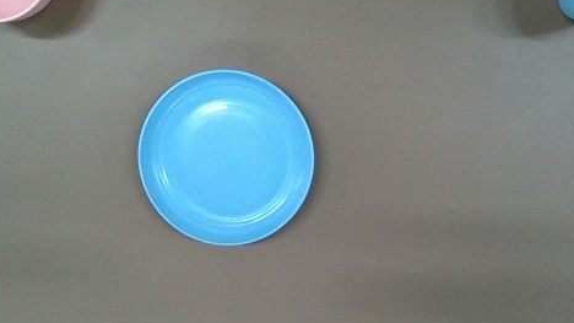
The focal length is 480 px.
(1) Width of the blue plate please.
Solution: About 0.199 metres.
(2) What's the depth of the blue plate in this frame?
Solution: Looks like 0.552 metres.
